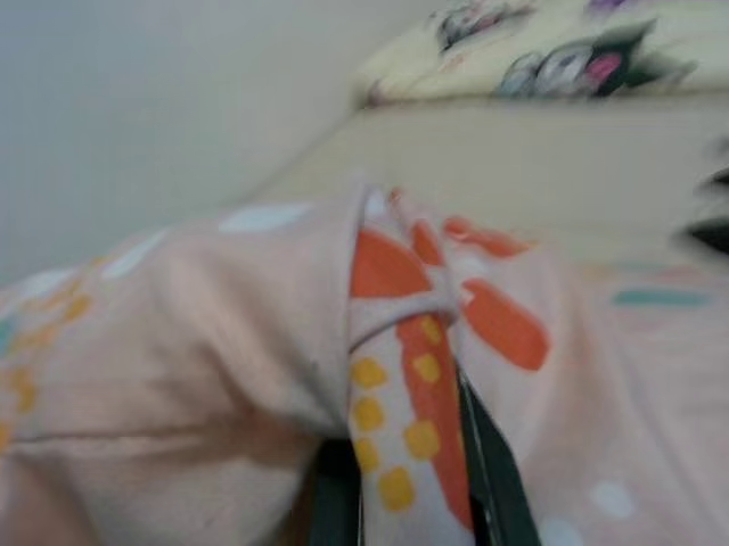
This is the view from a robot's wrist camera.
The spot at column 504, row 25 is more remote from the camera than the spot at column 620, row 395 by 0.845 metres.
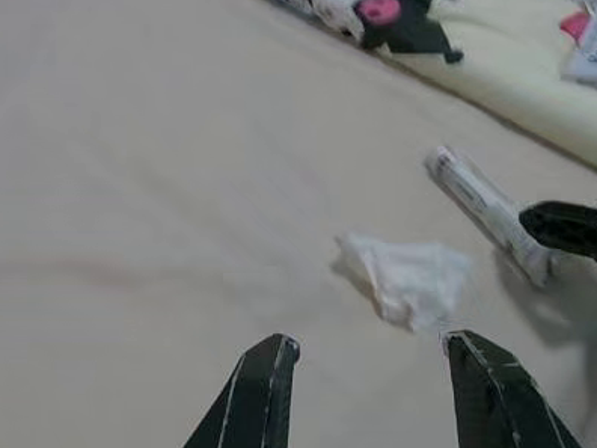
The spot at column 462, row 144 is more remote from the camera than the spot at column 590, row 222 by 0.182 metres.
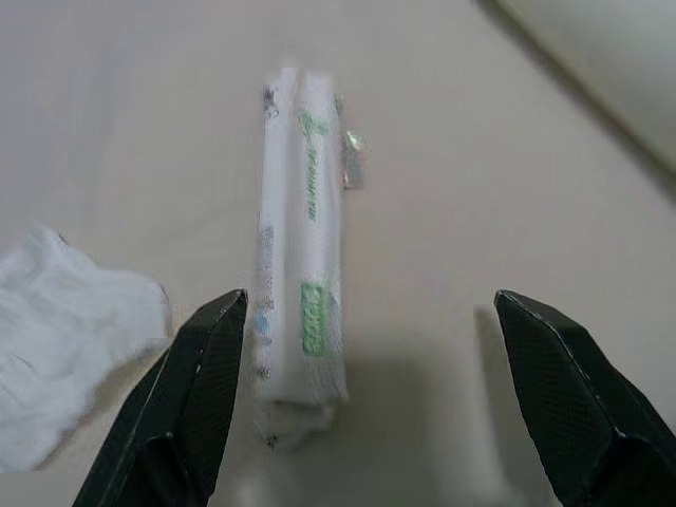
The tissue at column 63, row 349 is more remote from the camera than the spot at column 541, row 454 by 0.048 metres.
